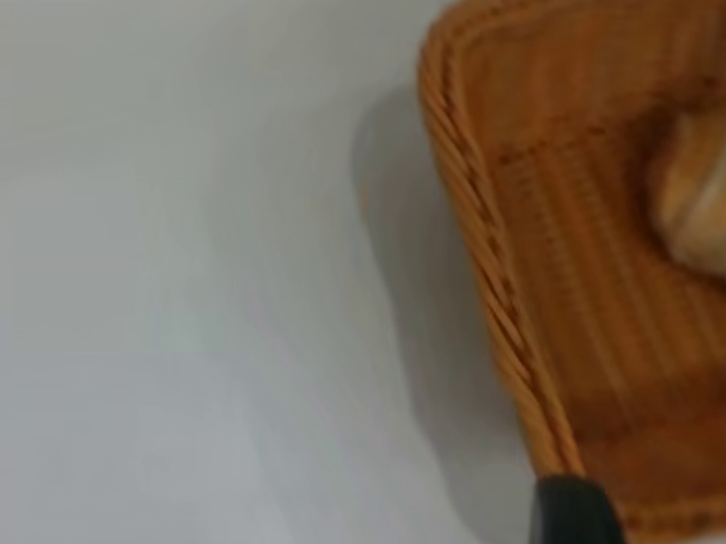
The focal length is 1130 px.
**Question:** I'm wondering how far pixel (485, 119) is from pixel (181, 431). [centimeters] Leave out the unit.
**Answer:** 16.7

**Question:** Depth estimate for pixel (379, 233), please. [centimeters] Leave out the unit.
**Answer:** 46.2

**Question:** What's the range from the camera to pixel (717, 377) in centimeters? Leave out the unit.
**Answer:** 45.6

